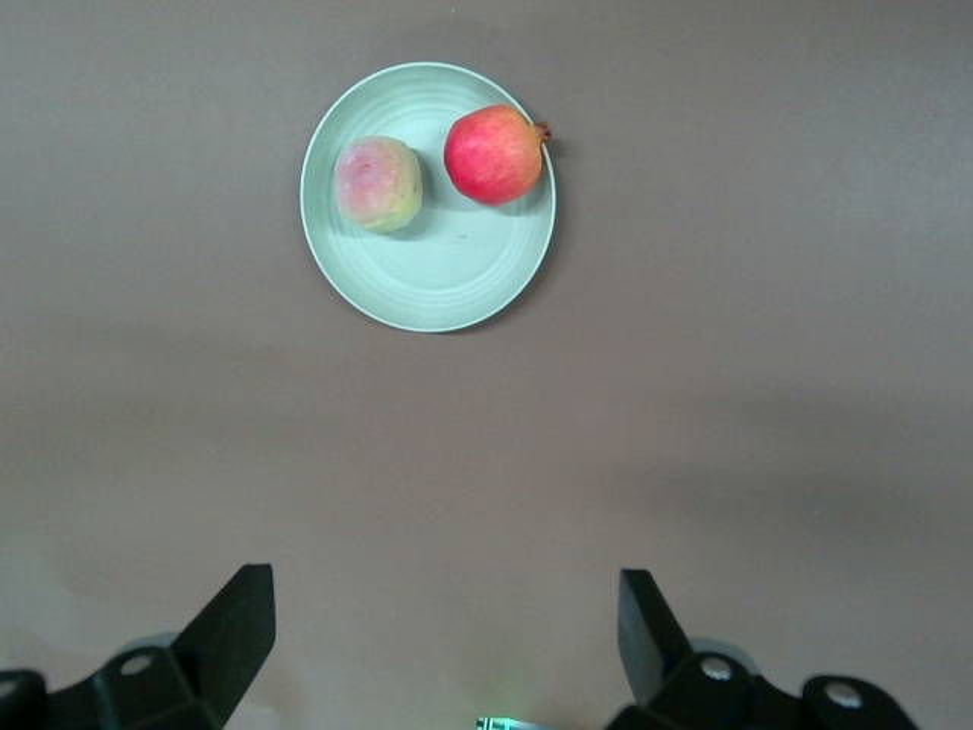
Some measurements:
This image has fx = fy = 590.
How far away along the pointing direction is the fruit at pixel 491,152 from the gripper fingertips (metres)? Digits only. 0.311
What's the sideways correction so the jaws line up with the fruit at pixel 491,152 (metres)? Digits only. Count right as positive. 0.015
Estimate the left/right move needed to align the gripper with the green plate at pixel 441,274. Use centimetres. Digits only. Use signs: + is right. -3.0
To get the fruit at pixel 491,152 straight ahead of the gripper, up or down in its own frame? up
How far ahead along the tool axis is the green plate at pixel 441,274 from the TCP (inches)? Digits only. 15.5
